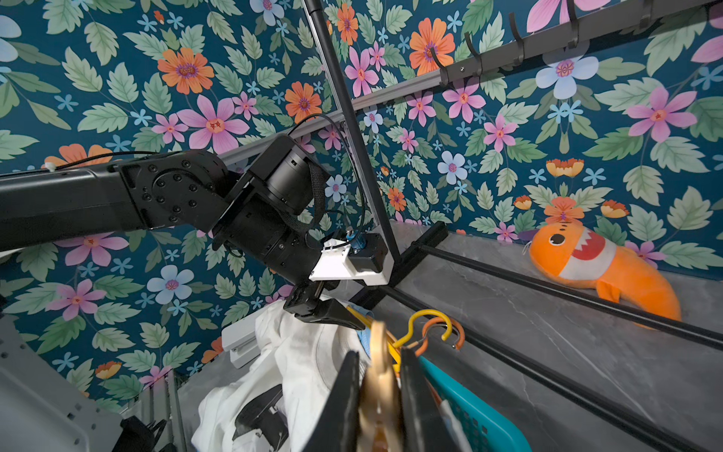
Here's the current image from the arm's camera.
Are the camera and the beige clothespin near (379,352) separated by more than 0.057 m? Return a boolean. true
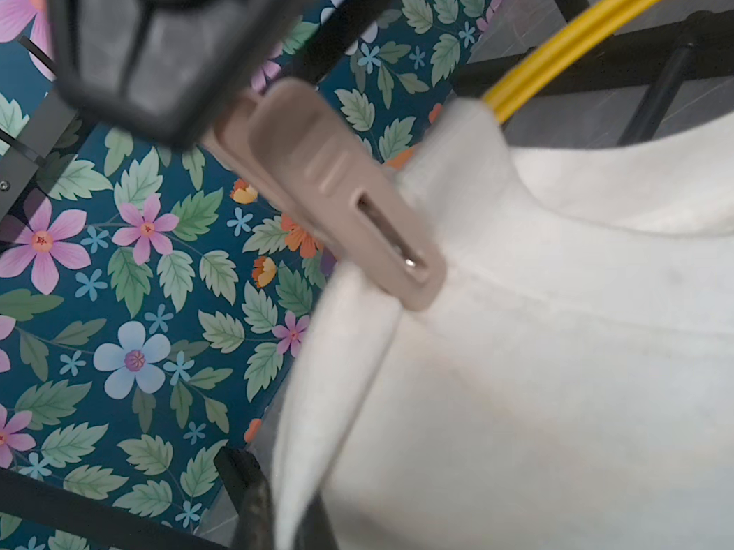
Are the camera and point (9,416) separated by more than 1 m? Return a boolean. false
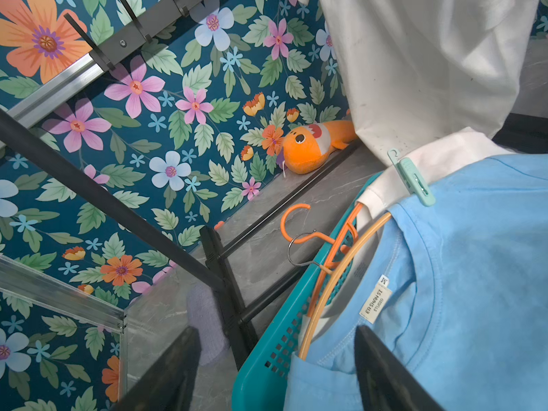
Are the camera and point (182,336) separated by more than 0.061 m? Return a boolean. true
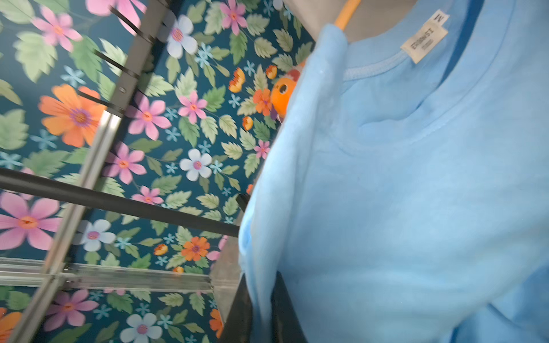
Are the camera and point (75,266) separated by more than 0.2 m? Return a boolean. true
